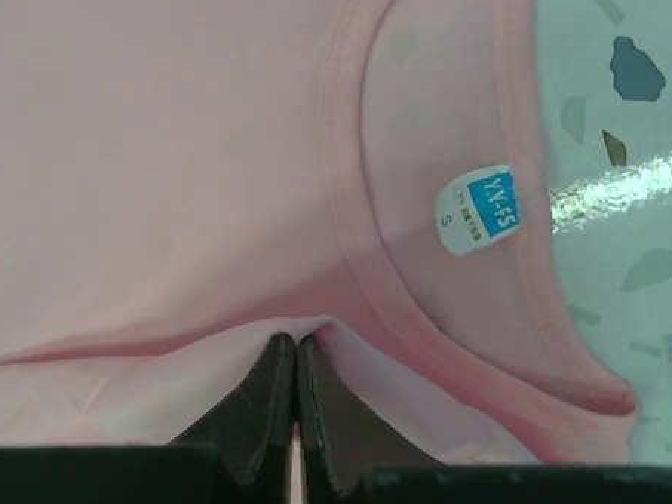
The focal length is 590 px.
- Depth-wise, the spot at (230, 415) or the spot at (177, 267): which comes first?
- the spot at (230, 415)
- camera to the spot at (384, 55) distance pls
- 19.3 centimeters
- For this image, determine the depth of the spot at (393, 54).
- 19.3 centimeters
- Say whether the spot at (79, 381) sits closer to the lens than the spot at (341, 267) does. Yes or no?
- no
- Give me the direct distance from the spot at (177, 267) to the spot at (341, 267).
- 6.9 centimeters
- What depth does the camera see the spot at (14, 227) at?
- 24.6 centimeters
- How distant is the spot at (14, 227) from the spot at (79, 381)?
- 7.5 centimeters
